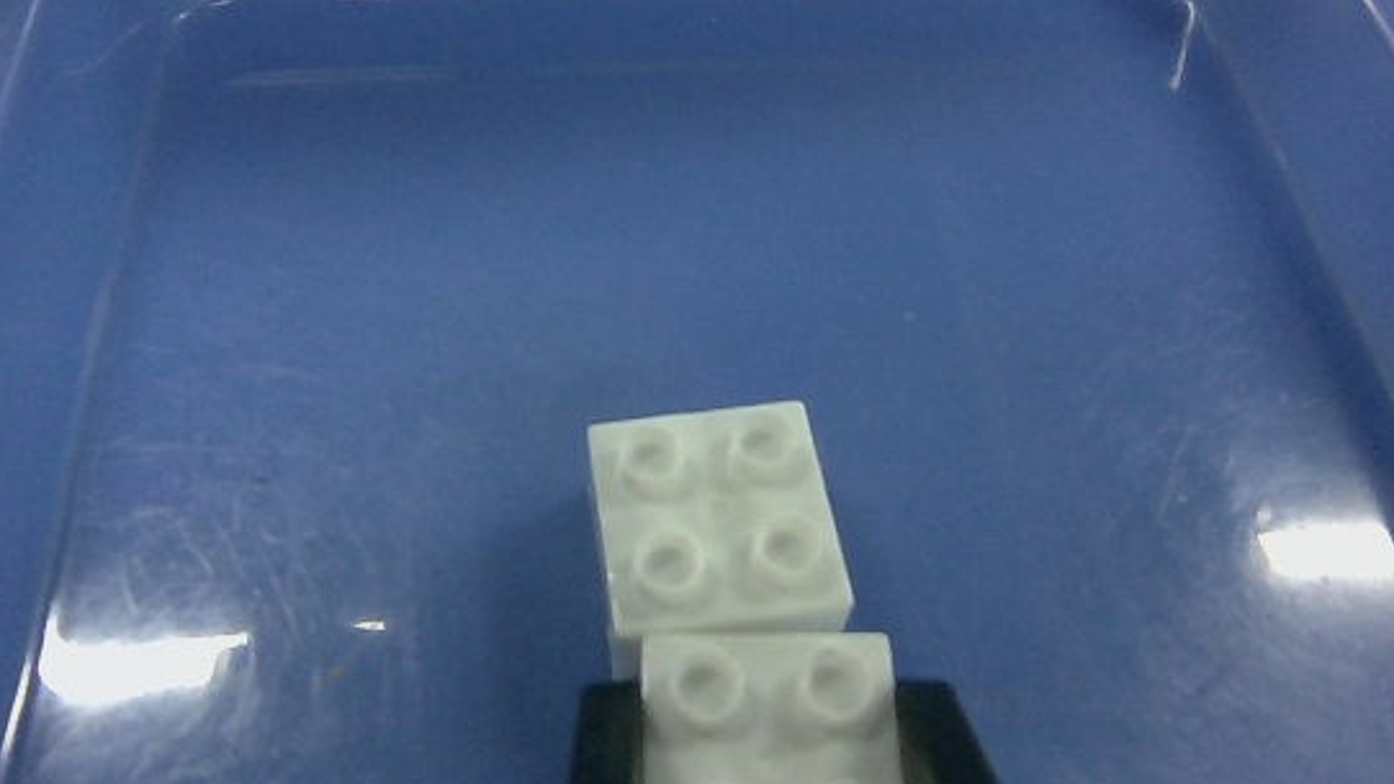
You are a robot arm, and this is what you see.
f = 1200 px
(1) left or right: which way should the tray at x=356, y=152 move to be centred horizontally in the shot? Return JSON.
Solution: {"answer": "right"}
(2) width of the white block at x=711, y=499 more than 6 cm? Return JSON.
Solution: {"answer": false}
(3) The white block at x=711, y=499 doesn't move. Which way, right or left, does the tray at x=356, y=152 need to travel in the image to reach it? Return JSON.
Solution: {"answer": "right"}
(4) Toward the white block at x=711, y=499 in the image: is the tray at x=356, y=152 moved up or down? Return JSON.
Solution: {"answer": "down"}
